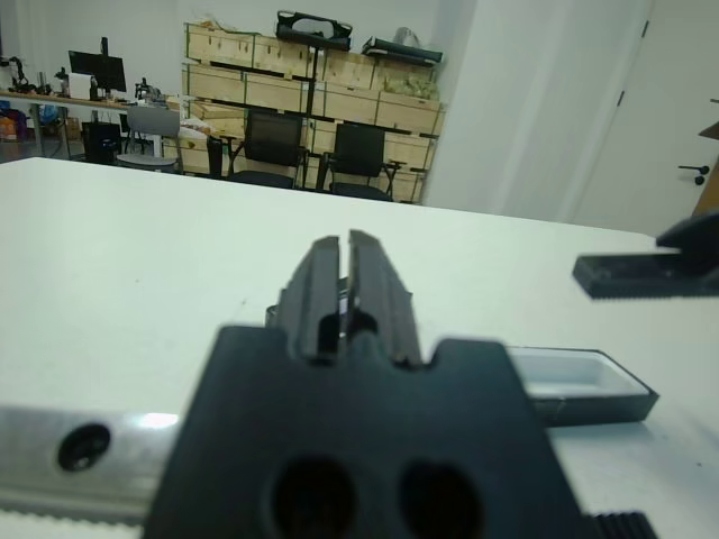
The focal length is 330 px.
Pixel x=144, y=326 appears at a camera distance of 22.1 cm.
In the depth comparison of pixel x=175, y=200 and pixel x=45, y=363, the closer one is pixel x=45, y=363.
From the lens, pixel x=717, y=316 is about 40.0 cm away.
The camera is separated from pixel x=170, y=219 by 40.5 cm.
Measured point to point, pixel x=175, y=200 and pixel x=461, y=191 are 291.0 cm apart.
